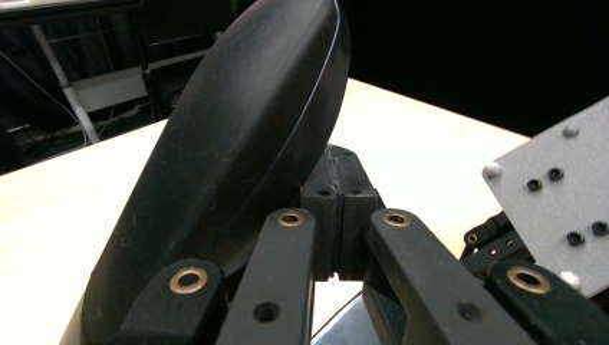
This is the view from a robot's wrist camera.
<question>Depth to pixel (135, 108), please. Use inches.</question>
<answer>Pixel (135, 108) sits about 77.3 inches away.</answer>
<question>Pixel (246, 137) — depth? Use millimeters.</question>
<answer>The depth is 80 millimeters.</answer>
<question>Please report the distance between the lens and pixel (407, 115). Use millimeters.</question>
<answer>About 476 millimeters from the camera.</answer>
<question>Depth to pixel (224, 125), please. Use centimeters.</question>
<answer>Maybe 8.3 centimeters.</answer>
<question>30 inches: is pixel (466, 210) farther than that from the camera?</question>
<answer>no</answer>
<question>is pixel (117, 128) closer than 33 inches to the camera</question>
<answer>no</answer>
